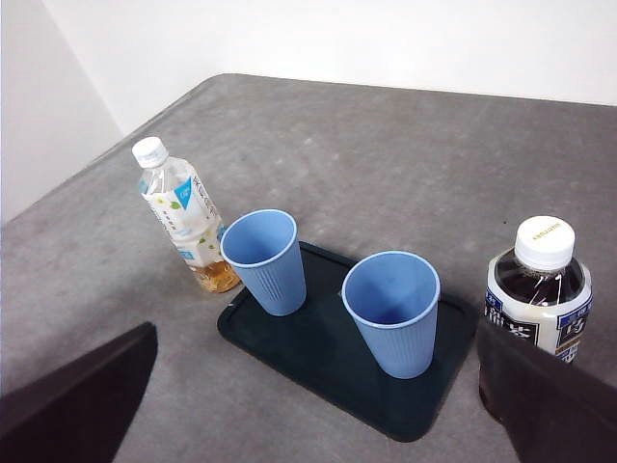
If rows were numbered upward starting from the bottom edge, which of the bottle near (172,188) or the blue cup near (390,289) would be in a lower-numbered row?
the blue cup
If the blue cup near (390,289) and the label near (185,209) got mixed up and traded places, where would the blue cup near (390,289) sit relative to the label near (185,209) afterward, left or right?
left
When passing the blue cup near (390,289) over to the bottle near (172,188), does the object travel leftward in the photo?
yes
